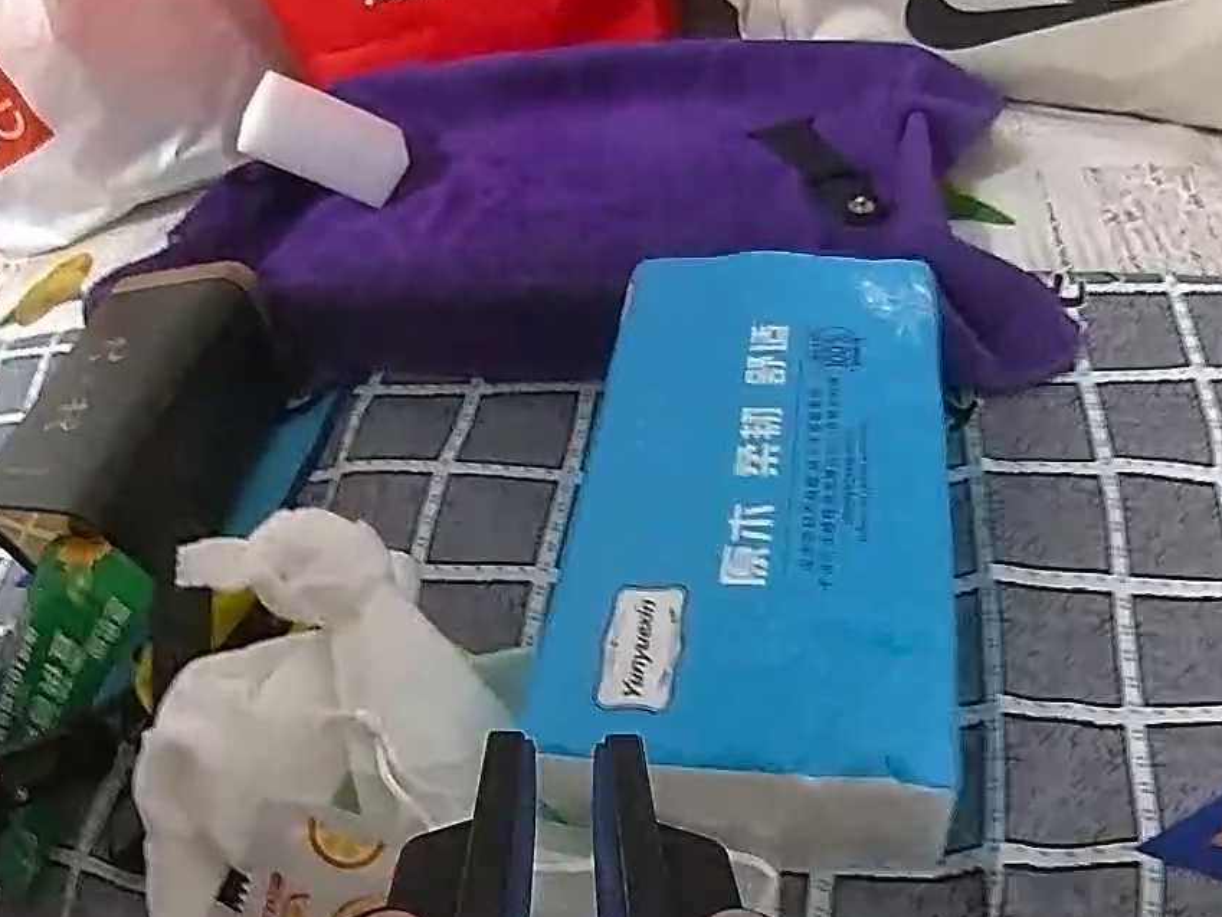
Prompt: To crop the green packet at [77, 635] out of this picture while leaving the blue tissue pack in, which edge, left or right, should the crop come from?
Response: left

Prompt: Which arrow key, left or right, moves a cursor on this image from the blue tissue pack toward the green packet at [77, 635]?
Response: left

